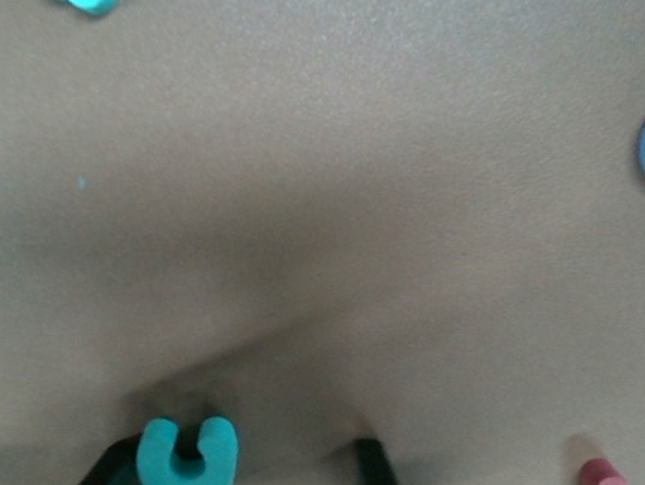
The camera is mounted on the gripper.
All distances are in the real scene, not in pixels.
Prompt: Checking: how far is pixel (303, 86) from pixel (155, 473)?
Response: 9.9 cm.

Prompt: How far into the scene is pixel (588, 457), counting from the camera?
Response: 15.7 cm.

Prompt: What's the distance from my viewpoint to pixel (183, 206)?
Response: 13.2 cm.

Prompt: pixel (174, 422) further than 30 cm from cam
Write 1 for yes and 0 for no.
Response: 0

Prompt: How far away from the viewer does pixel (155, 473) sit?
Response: 13.9 cm.

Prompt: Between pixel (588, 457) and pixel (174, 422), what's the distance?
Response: 10.9 cm.

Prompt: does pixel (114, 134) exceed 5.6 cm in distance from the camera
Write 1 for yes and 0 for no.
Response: 1

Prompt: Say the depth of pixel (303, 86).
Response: 12.8 cm.

